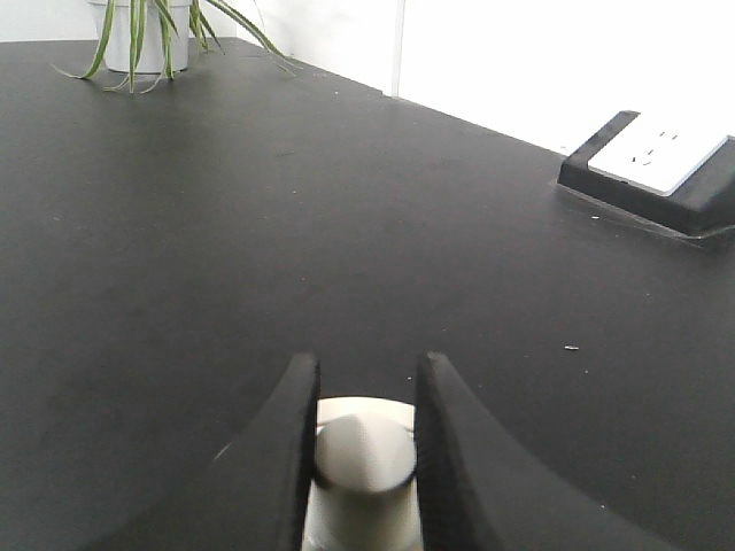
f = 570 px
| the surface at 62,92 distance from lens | 32 inches. |
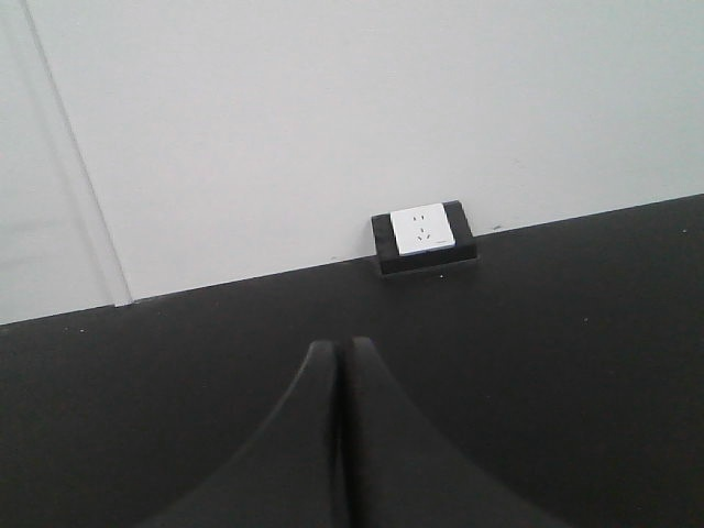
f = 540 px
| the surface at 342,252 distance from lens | 35 inches. |
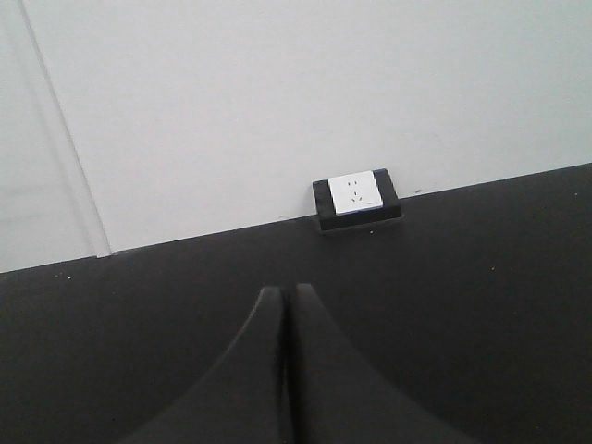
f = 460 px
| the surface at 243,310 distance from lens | 24 inches. |
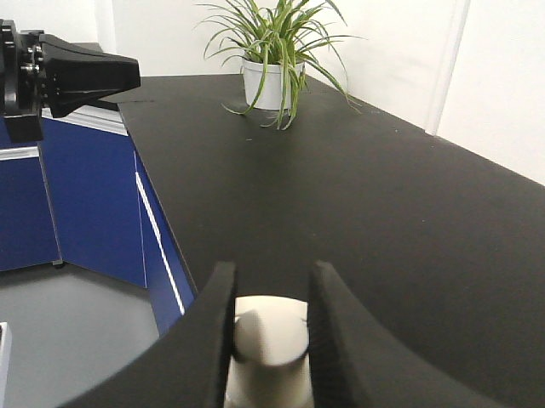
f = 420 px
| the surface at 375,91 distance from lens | 51 inches. |
